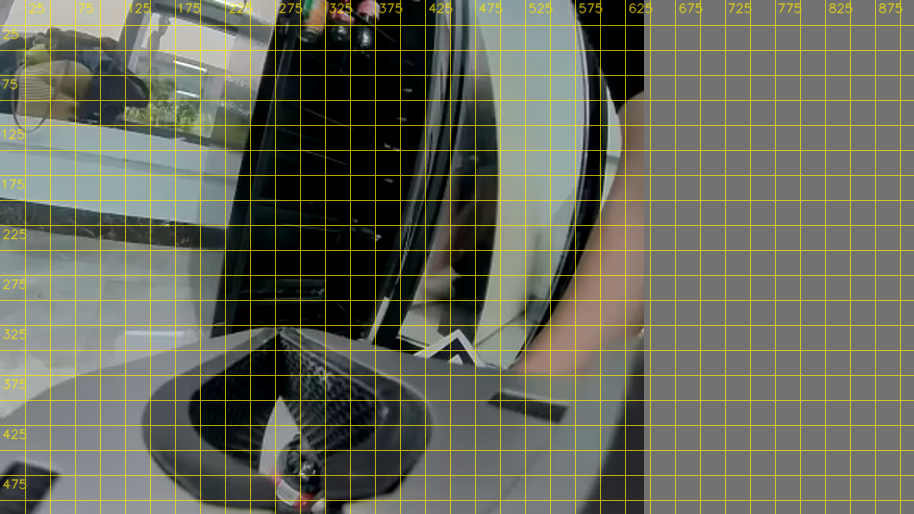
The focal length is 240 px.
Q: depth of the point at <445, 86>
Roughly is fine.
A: The camera is 41 centimetres from the point at <445, 86>.
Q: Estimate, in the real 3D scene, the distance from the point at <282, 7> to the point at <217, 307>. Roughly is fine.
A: About 45 centimetres, straight-line.
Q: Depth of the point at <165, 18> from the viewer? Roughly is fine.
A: It's 57 centimetres away.
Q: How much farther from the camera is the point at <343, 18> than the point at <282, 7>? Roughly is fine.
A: About 18 centimetres.
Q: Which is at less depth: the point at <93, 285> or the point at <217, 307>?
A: The point at <217, 307> is the nearer one.
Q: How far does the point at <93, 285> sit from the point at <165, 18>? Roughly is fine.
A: I'd say 116 centimetres.
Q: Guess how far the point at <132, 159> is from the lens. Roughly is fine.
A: Looks like 58 centimetres.
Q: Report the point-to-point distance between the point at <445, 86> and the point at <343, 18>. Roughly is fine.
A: It comes to 29 centimetres.
